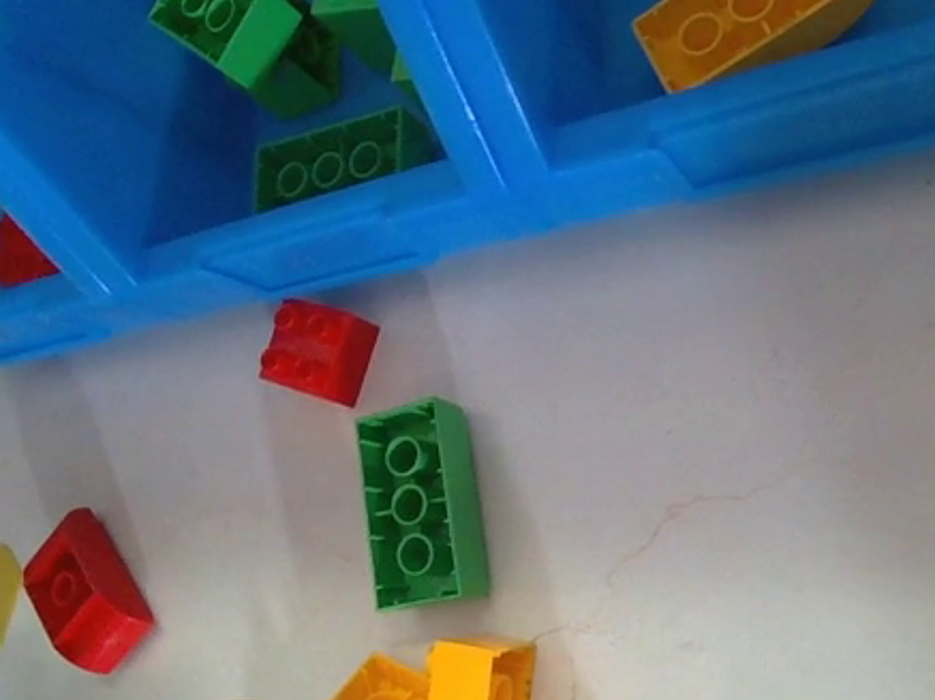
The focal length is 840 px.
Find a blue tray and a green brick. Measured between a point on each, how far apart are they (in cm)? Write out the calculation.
Blue tray: pixel (108, 135), depth: about 28.2 cm
Green brick: pixel (420, 489), depth: about 26.7 cm
Offset in the image plane: about 16.0 cm
Depth offset = 28.2 - 26.7 = 1.5 cm
Total distance = sqrt(offset in the image plane^2 + depth offset^2) = sqrt(16.0^2 + 1.5^2) = 16.1 cm
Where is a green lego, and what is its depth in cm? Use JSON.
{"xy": [345, 1], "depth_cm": 28.0}
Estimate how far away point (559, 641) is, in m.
0.261
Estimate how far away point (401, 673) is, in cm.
27.2
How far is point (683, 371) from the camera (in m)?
0.256
